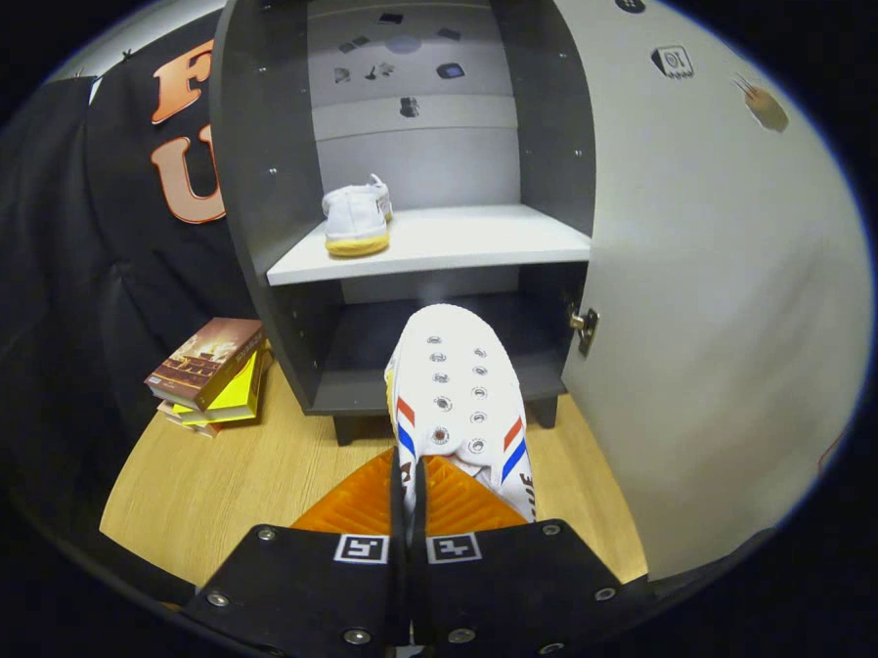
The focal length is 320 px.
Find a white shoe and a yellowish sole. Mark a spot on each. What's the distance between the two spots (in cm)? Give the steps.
White shoe: at (355, 206), depth ≈ 27.9 cm
Yellowish sole: at (346, 248), depth ≈ 29.3 cm
Offset in the image plane ≈ 4.5 cm
Depth offset = 29.3 - 27.9 = 1.4 cm
Straight-line distance = √(offset in the image plane² + depth offset²) = √(4.5² + 1.4²) = 4.7 cm
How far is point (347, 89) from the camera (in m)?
0.379
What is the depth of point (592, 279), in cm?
29.4
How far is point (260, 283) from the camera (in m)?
0.287
